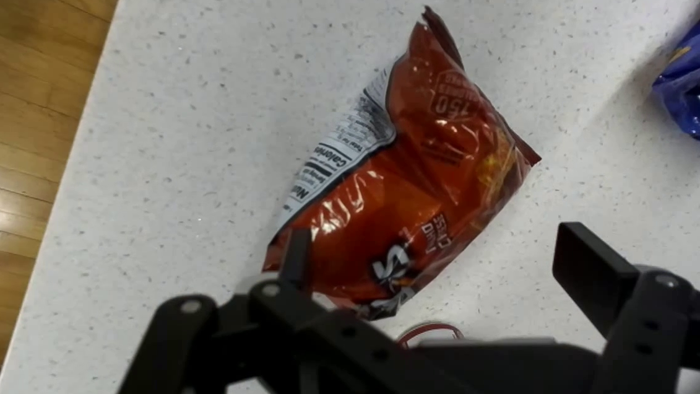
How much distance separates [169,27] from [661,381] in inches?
7.56

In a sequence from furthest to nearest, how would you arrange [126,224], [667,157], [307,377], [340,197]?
1. [667,157]
2. [126,224]
3. [340,197]
4. [307,377]

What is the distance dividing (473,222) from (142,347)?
112 millimetres

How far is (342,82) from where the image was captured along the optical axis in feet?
0.69

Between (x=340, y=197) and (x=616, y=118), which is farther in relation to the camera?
(x=616, y=118)

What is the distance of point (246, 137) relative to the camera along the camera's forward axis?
0.21 meters

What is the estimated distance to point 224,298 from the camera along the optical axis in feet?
0.84

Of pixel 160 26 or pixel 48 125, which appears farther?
pixel 48 125

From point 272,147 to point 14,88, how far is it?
982 millimetres

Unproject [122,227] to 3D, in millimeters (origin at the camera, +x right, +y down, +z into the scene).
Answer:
(-111, 15, 221)

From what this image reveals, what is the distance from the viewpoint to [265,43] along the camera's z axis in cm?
19.4

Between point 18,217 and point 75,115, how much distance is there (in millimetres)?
298

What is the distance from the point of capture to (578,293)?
14.6cm

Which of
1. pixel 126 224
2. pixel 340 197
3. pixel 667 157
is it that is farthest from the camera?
pixel 667 157

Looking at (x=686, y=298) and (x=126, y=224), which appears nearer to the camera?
(x=686, y=298)

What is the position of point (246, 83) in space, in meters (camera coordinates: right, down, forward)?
(-0.046, -0.050, 0.201)

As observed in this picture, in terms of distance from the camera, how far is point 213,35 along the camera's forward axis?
0.617 ft

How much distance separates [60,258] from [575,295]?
227 millimetres

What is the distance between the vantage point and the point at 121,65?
186 mm

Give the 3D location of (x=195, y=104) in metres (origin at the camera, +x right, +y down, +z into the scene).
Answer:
(-0.068, -0.041, 0.200)

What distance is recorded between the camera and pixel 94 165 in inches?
7.99

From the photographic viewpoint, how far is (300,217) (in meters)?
0.15

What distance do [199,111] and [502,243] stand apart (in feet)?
0.64
